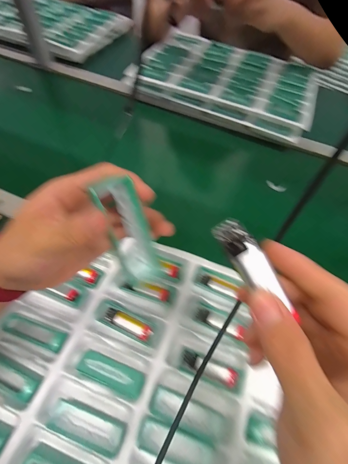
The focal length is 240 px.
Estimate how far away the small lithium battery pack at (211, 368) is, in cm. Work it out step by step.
Edges: (183, 354), (237, 382)
True size ≈ 7.6 cm
Size in pixels = √((237 - 183)² + (382 - 354)²) = 61 px
Depth = focal length × true size / size in pixels = 240 × 7.6 / 61 = 29.9 cm
